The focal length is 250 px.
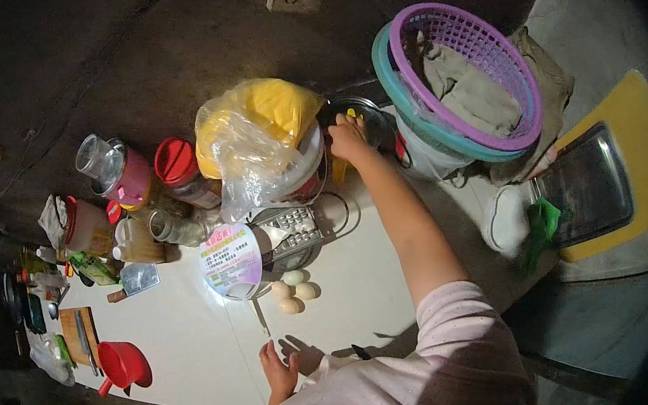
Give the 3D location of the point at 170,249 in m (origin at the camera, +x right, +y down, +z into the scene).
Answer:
(-0.456, 0.146, 0.617)

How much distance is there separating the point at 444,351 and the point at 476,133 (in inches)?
11.06

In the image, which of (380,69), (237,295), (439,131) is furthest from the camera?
(237,295)

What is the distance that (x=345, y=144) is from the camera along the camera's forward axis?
46.3 centimetres

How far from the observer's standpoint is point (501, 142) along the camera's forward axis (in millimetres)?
286

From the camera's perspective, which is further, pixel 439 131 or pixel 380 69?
pixel 380 69

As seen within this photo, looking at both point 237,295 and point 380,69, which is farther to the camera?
point 237,295

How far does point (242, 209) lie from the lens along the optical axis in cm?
39.4

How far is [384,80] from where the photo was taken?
0.343m

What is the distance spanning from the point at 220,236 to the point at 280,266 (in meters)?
0.175

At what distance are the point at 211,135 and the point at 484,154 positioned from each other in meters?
0.438

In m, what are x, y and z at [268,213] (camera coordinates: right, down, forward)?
(-0.136, 0.028, 0.596)

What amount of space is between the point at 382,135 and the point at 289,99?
26.3 cm

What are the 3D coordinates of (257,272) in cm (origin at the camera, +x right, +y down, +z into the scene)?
(-15.4, 16.4, 53.9)

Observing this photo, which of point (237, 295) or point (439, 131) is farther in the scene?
point (237, 295)

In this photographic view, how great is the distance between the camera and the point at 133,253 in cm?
54.2

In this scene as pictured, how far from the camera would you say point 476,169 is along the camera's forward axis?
628 mm

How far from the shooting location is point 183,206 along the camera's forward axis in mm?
603

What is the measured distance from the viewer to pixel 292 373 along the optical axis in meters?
0.433

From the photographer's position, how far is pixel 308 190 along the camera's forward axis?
612 millimetres

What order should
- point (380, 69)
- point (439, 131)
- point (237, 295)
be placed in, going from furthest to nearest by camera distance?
point (237, 295)
point (380, 69)
point (439, 131)

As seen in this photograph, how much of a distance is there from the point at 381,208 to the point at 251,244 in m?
0.324

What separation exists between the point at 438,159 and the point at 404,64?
23.5 cm
